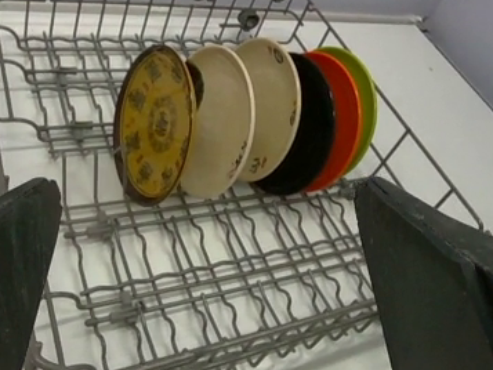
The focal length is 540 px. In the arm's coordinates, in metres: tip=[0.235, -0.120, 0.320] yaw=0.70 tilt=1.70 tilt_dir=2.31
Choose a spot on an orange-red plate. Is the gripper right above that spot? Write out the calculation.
Orange-red plate: at (345, 98)
Where the gripper would land: below the picture
Gap right in the picture ≈ 0.180 m
Gap up in the picture ≈ 0.306 m
Picture right, in the arm's axes = (cos(yaw), sin(yaw)) = (cos(0.70), sin(0.70)) = (0.765, 0.644)
Picture up, in the arm's axes = (-sin(yaw), cos(yaw)) = (-0.644, 0.765)
Move = gap right * picture right + gap up * picture up = 0.180 * (0.765, 0.644) + 0.306 * (-0.644, 0.765) = (-0.059, 0.350) m
Target = tip + move = (0.235, -0.120) + (-0.059, 0.350) = (0.176, 0.230) m
Length of the move = sqrt((-0.059)^2 + 0.350^2) = 0.355 m
Lined up (within 0.02 m)? 0.355 >= 0.02, so no
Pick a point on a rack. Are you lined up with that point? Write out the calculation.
Rack: at (187, 289)
Where the gripper would land: below the picture
Gap right in the picture ≈ 0.061 m
Gap up in the picture ≈ 0.152 m
Picture right, in the arm's axes = (cos(yaw), sin(yaw)) = (cos(0.70), sin(0.70)) = (0.765, 0.644)
Picture up, in the arm's axes = (-sin(yaw), cos(yaw)) = (-0.644, 0.765)
Move = gap right * picture right + gap up * picture up = 0.061 * (0.765, 0.644) + 0.152 * (-0.644, 0.765) = (-0.051, 0.156) m
Target = tip + move = (0.235, -0.120) + (-0.051, 0.156) = (0.184, 0.036) m
Length of the move = sqrt((-0.051)^2 + 0.156^2) = 0.164 m
Lined up (within 0.02 m)? 0.164 >= 0.02, so no
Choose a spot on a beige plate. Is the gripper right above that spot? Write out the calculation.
Beige plate: at (227, 105)
Where the gripper would land: below the picture
Gap right in the picture ≈ 0.069 m
Gap up in the picture ≈ 0.294 m
Picture right, in the arm's axes = (cos(yaw), sin(yaw)) = (cos(0.70), sin(0.70)) = (0.765, 0.644)
Picture up, in the arm's axes = (-sin(yaw), cos(yaw)) = (-0.644, 0.765)
Move = gap right * picture right + gap up * picture up = 0.069 * (0.765, 0.644) + 0.294 * (-0.644, 0.765) = (-0.137, 0.269) m
Target = tip + move = (0.235, -0.120) + (-0.137, 0.269) = (0.098, 0.149) m
Length of the move = sqrt((-0.137)^2 + 0.269^2) = 0.302 m
Lined up (within 0.02 m)? 0.302 >= 0.02, so no
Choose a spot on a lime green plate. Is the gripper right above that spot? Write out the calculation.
Lime green plate: at (352, 64)
Where the gripper would land: below the picture
Gap right in the picture ≈ 0.196 m
Gap up in the picture ≈ 0.363 m
Picture right, in the arm's axes = (cos(yaw), sin(yaw)) = (cos(0.70), sin(0.70)) = (0.765, 0.644)
Picture up, in the arm's axes = (-sin(yaw), cos(yaw)) = (-0.644, 0.765)
Move = gap right * picture right + gap up * picture up = 0.196 * (0.765, 0.644) + 0.363 * (-0.644, 0.765) = (-0.084, 0.404) m
Target = tip + move = (0.235, -0.120) + (-0.084, 0.404) = (0.151, 0.284) m
Length of the move = sqrt((-0.084)^2 + 0.404^2) = 0.413 m
Lined up (within 0.02 m)? 0.413 >= 0.02, so no
